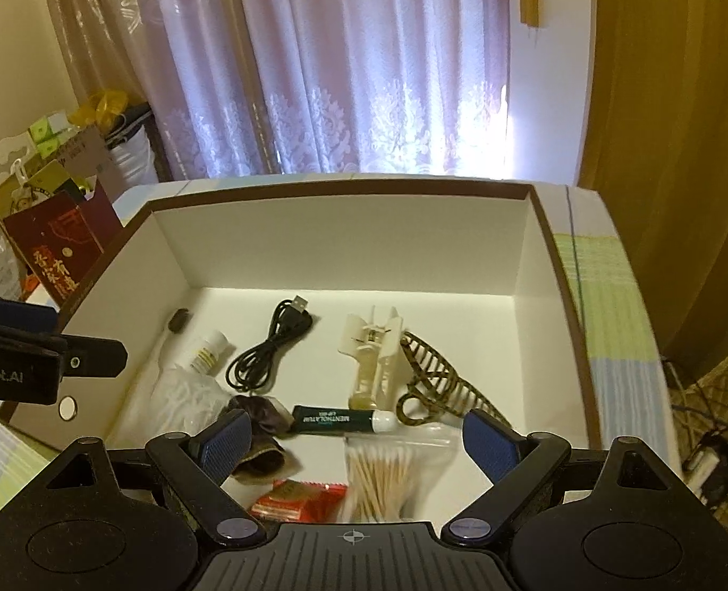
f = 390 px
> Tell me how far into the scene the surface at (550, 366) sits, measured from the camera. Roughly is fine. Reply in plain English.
The depth is 210 millimeters.
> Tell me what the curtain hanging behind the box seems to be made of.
It seems to be made of a thin, light fabric with a lacy pattern.
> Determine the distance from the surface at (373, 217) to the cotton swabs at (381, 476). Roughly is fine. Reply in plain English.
Roughly 195 millimeters in a straight line.
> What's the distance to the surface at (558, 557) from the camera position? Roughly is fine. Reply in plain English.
Estimated at 44 millimeters.
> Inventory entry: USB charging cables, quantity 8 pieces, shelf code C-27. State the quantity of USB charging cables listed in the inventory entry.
The entry lists 8 pieces.
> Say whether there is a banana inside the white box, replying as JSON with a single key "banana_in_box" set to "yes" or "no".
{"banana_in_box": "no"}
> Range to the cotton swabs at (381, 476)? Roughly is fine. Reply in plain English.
Approximately 232 millimeters.
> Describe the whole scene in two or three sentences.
A white box with a brown rim sits on a table covered with a pastel cloth, holding an assortment of small personal items such as a cable, a hair clip and a tube. Behind it, daylight comes through pale curtains, and more belongings are piled up on the left. Black gripper parts are visible along the bottom and left edges of the photo.
